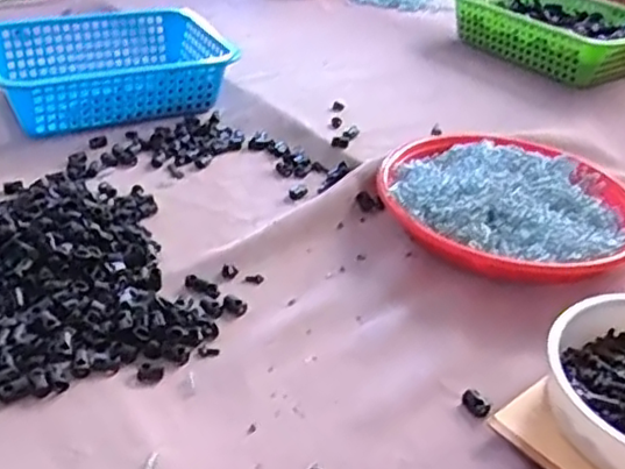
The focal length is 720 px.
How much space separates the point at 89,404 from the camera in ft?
1.65

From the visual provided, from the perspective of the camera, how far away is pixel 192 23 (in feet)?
3.31

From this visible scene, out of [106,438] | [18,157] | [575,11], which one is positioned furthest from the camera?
[575,11]

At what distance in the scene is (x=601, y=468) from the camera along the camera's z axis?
48.8 cm

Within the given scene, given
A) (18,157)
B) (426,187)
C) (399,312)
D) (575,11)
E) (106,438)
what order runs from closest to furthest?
(106,438) < (399,312) < (426,187) < (18,157) < (575,11)

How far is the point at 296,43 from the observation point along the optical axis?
1116mm

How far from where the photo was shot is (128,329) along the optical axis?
0.55 metres

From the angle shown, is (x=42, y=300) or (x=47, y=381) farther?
(x=42, y=300)

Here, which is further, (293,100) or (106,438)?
(293,100)

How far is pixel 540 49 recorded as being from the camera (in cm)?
107.1

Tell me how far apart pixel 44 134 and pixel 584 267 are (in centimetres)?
60.3

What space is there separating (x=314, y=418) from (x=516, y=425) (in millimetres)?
140

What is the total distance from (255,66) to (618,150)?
1.608 feet

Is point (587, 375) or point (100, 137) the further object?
point (100, 137)

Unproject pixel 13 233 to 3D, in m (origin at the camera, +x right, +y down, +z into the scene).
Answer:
(-0.269, -0.001, 0.637)

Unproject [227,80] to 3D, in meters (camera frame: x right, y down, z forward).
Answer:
(-0.115, -0.208, 0.970)

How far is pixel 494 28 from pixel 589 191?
0.46 metres

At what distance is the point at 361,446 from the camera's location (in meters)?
0.51

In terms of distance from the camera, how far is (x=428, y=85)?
1.05 metres

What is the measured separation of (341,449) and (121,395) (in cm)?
16.0

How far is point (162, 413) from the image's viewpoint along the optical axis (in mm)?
506

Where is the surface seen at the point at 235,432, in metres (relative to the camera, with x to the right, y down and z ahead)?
(-0.054, 0.138, 0.503)

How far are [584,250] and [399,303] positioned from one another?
0.562ft
